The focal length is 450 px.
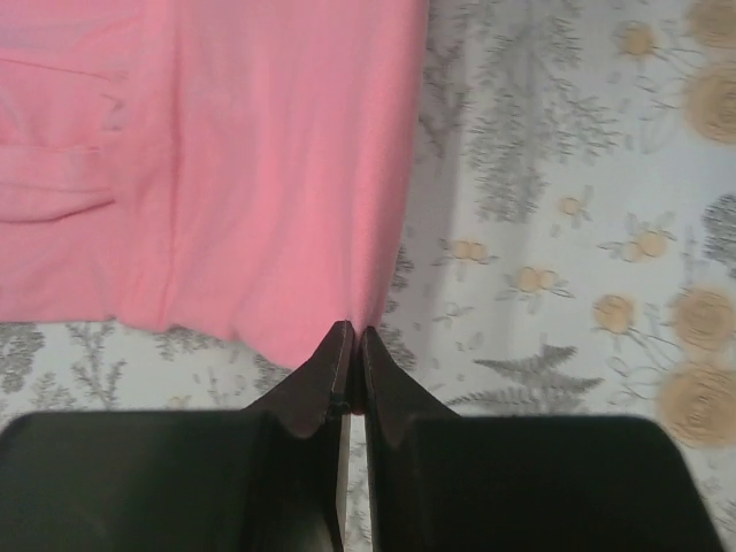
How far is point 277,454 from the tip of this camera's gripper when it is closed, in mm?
107

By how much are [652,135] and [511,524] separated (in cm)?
25.3

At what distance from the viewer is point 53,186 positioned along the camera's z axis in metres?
0.270

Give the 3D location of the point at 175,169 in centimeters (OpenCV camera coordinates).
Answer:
(-11.5, -6.9, 28.2)

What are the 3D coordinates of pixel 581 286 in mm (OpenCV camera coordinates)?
(111, 3, 225)

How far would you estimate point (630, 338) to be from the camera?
219 mm

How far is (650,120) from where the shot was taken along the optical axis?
223 millimetres

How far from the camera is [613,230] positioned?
0.223 m

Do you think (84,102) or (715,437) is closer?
(715,437)

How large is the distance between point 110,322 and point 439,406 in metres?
0.255

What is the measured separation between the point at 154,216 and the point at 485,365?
0.709 ft

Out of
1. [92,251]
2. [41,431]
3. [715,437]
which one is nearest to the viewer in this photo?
[41,431]

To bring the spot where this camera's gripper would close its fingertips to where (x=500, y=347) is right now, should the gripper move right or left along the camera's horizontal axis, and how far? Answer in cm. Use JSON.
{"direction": "right", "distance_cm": 7.4}

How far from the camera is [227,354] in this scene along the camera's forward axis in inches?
10.23

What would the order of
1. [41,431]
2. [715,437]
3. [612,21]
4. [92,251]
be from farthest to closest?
[92,251] → [612,21] → [715,437] → [41,431]

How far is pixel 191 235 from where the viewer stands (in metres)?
0.281

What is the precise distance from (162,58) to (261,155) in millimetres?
90

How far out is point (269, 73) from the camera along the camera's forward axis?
0.914 ft

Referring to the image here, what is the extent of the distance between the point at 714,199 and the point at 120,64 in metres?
0.343

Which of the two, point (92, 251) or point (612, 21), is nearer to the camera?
point (612, 21)

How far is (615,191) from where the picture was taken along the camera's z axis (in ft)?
0.735

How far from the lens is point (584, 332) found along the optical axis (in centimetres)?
22.3

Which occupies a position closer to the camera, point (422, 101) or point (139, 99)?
point (422, 101)

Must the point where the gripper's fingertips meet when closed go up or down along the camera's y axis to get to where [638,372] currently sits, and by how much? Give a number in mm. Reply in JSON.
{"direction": "down", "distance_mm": 27}

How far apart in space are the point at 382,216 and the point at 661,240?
142 mm

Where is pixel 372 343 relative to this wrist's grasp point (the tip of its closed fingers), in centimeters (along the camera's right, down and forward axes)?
(0.5, -0.1, -2.6)

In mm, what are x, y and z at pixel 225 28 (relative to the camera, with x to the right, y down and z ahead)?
(-84, -159, 282)
